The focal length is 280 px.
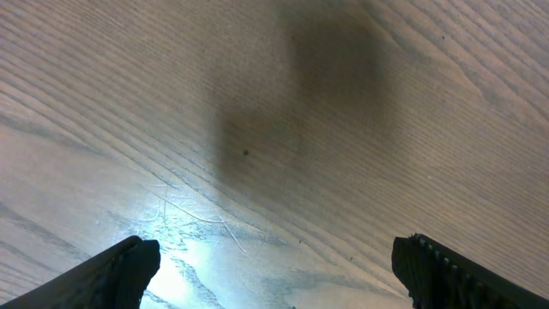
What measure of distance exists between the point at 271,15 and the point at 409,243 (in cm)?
18.5

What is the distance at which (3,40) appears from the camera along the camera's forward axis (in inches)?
7.30

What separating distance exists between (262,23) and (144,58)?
0.090 metres

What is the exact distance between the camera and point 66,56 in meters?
0.190

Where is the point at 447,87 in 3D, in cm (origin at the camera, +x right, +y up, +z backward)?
(14.1, 5.6, -22.9)

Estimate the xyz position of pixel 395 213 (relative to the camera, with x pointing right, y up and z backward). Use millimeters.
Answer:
(94, -47, -222)

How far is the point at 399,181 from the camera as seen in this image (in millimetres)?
223

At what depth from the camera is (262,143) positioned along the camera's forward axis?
208 millimetres

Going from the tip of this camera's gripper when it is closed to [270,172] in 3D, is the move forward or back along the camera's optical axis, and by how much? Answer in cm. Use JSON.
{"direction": "forward", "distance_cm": 11.3}

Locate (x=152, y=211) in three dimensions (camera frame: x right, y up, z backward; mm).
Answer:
(-89, -40, -198)

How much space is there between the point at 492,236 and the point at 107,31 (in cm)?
34.3

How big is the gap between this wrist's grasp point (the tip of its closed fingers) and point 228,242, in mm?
119

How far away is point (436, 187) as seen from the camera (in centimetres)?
22.7

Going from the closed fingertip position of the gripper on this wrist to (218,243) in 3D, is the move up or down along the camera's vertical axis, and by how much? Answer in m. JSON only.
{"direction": "down", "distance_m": 0.031}

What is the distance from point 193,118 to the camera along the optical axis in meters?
0.201

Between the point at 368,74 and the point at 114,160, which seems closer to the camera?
the point at 114,160

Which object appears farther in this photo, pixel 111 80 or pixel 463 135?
pixel 463 135

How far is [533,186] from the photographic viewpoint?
0.786ft

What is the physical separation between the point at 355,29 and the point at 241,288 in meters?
0.217

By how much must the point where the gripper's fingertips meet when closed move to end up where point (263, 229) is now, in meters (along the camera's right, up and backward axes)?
(-0.009, -0.022, -0.113)

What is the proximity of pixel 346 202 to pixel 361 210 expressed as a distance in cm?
1.4

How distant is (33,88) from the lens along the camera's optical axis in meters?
0.188

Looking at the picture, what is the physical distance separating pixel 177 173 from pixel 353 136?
0.136m

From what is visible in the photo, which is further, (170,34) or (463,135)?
(463,135)

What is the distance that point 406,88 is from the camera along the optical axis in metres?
0.224
